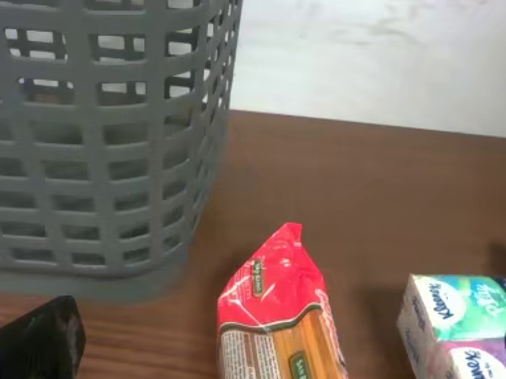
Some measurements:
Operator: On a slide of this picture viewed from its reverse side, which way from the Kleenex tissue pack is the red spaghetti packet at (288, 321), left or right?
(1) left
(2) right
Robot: 2
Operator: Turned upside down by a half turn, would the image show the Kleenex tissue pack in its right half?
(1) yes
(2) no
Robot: 2
